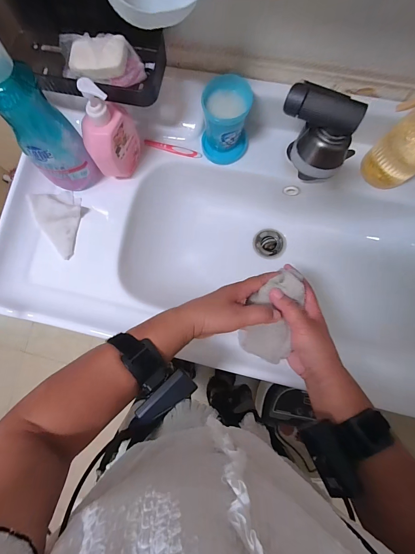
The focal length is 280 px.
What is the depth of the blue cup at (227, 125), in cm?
48.5
